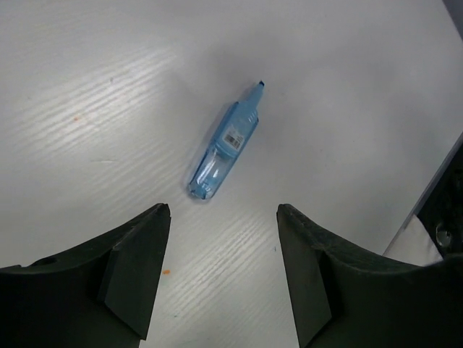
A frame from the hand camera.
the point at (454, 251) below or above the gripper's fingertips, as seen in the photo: below
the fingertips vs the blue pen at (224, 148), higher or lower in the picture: lower
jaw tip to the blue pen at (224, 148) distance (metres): 0.07
